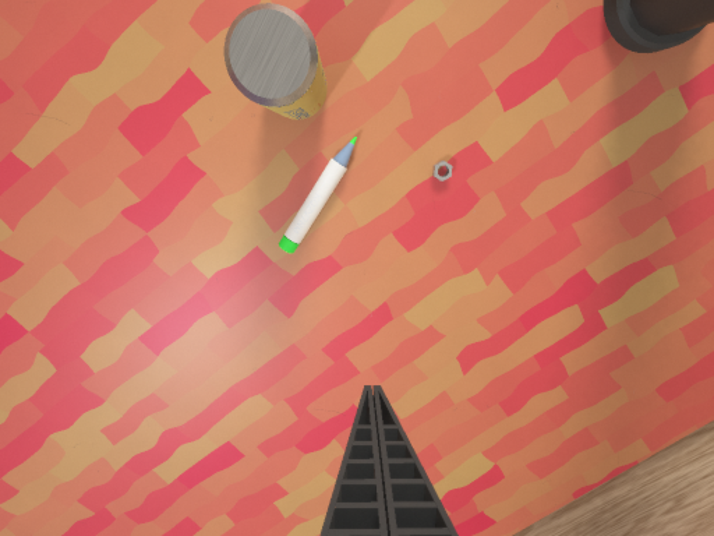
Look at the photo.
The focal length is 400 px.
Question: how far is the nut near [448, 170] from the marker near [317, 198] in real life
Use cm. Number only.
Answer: 12.4

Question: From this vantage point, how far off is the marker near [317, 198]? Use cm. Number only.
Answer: 36.2

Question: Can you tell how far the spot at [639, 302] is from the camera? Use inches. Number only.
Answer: 16.6

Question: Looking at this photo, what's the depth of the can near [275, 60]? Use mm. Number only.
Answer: 223

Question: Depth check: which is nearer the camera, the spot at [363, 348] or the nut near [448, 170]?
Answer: nut near [448, 170]

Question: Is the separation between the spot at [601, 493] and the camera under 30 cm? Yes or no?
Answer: No.

